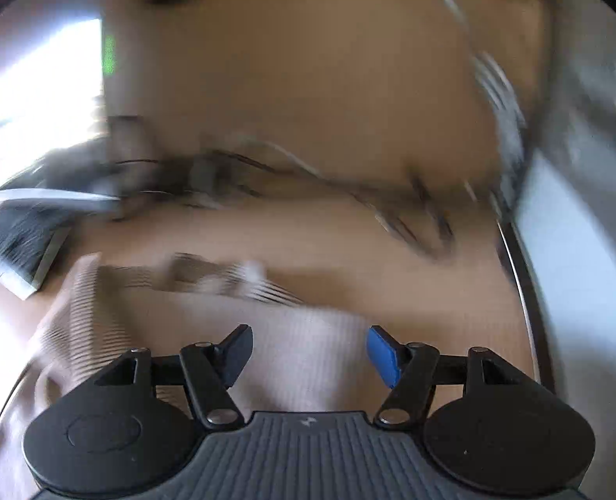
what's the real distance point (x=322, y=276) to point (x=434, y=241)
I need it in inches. 4.7 in
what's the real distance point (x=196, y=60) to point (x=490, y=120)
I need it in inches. 14.4 in
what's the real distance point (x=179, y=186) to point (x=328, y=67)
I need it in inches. 9.6 in
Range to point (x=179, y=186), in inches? 14.6 in
